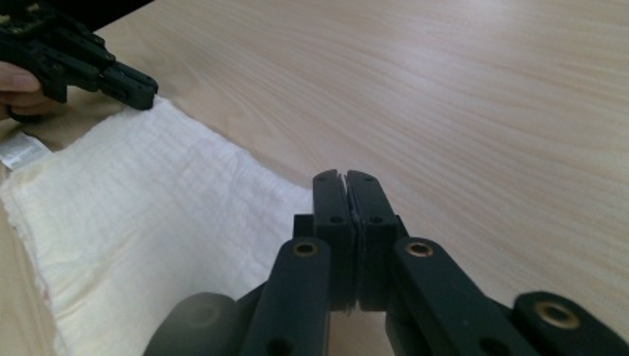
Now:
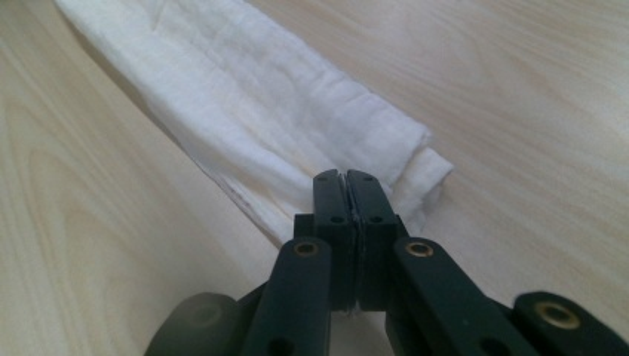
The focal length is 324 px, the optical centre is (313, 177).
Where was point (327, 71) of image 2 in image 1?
hidden
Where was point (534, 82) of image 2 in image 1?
hidden
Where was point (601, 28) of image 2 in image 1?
[549, 234]
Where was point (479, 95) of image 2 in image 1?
hidden
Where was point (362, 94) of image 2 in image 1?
hidden
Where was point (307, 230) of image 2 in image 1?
on the gripper
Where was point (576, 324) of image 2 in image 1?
on the gripper
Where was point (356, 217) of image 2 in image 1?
on the gripper
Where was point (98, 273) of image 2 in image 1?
out of view
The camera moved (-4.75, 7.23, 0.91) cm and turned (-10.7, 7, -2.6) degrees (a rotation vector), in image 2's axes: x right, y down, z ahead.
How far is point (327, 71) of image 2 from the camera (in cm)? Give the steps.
In image 1: hidden, so can't triangulate
Depth by eye ≈ 13.4 cm
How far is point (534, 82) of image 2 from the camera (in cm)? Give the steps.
In image 1: hidden, so can't triangulate
Depth by eye ≈ 14.1 cm
